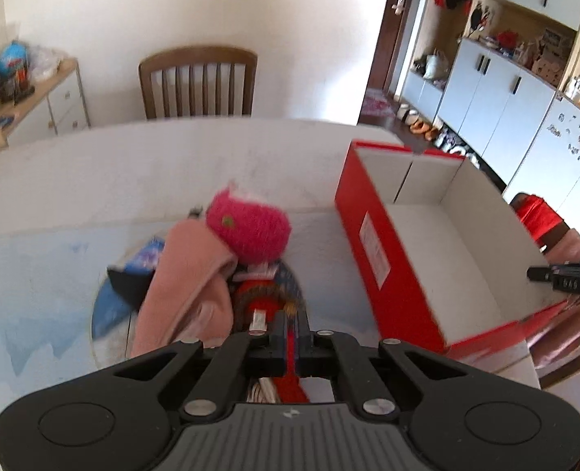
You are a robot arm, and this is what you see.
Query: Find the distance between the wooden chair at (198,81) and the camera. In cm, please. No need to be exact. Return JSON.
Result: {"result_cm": 106}
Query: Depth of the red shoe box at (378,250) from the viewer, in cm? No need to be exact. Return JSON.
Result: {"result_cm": 31}
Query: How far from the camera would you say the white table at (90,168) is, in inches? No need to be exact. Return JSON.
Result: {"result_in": 18}
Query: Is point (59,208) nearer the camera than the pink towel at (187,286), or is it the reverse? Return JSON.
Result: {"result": "pink towel at (187,286)"}
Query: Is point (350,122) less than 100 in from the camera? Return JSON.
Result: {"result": true}
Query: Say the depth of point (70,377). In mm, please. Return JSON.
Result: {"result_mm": 231}
